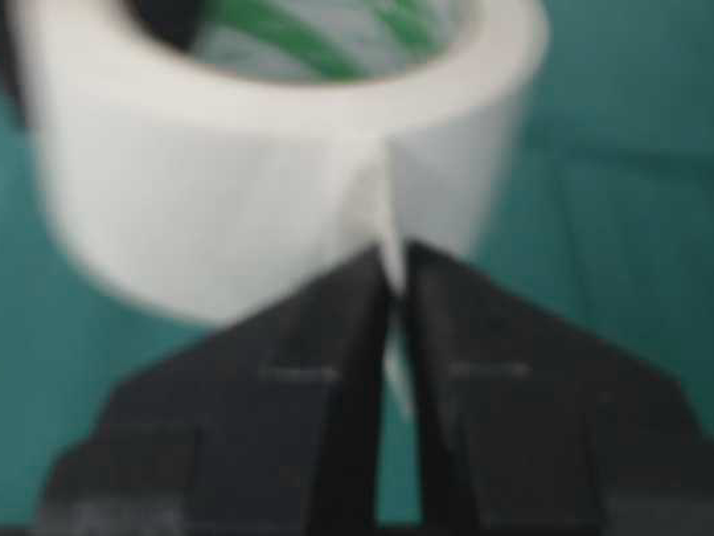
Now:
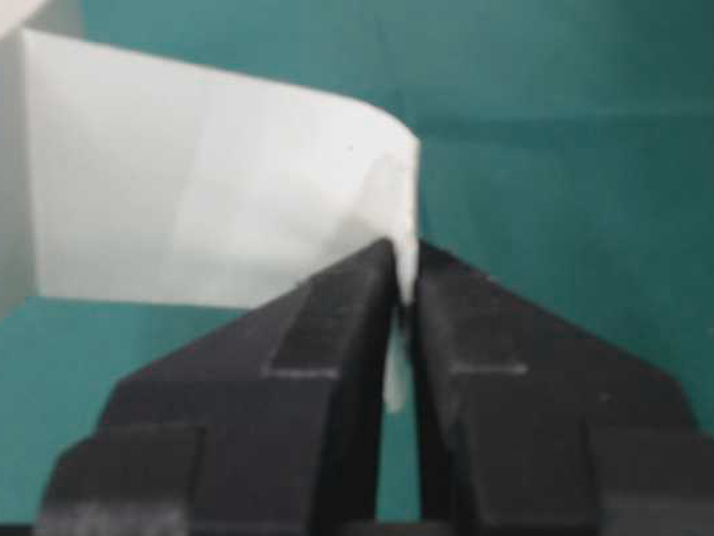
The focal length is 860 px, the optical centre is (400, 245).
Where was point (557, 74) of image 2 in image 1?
[695, 116]
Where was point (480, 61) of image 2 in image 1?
[621, 98]
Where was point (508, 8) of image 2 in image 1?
[648, 50]
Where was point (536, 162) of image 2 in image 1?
[674, 197]
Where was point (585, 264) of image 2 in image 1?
out of view
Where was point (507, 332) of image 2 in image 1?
on the gripper
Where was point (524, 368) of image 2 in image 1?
on the gripper
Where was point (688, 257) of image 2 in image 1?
out of view
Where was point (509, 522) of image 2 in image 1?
on the gripper
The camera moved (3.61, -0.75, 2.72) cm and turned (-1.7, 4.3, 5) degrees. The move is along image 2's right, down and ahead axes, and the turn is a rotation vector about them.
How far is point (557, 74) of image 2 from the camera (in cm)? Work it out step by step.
Match in image 1: (695, 116)
Lens distortion: small
Corrected for the turn = (695, 116) rotated by (1.7, -4.3, -5) degrees = (613, 71)
Disparity in x = 613 - 557 = 56 px
Pixels from centre = 613 - 400 = 213 px
Depth = (focal length × move right - pixels from centre × move ahead) / disparity = (860 × 3.61 - 213 × 2.72) / 56 = (3104.6 - 579.36) / 56 = 2525.24 / 56 = 45.1 cm
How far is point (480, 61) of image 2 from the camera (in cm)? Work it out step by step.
Match in image 1: (621, 98)
Lens distortion: small
Corrected for the turn = (621, 98) rotated by (1.7, -4.3, -5) degrees = (540, 58)
Disparity in x = 540 - 480 = 60 px
Pixels from centre = 540 - 400 = 140 px
Depth = (focal length × move right - pixels from centre × move ahead) / disparity = (860 × 3.61 - 140 × 2.72) / 60 = (3104.6 - 380.8) / 60 = 2723.8 / 60 = 45.4 cm
